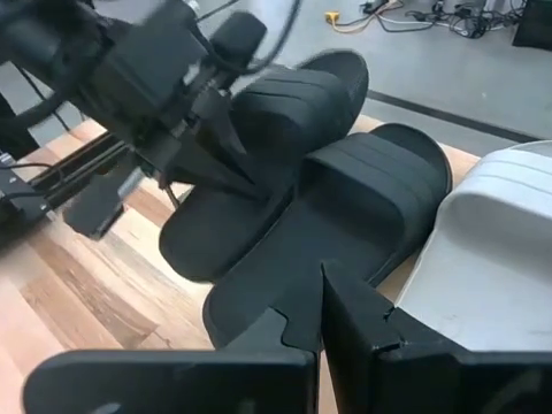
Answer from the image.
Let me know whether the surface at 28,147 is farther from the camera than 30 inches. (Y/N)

Y.

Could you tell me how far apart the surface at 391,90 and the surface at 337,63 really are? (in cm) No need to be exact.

The distance is about 203 centimetres.

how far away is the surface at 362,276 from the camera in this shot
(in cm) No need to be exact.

Looks like 23 centimetres.

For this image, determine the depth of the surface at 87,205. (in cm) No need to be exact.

Somewhere near 21 centimetres.

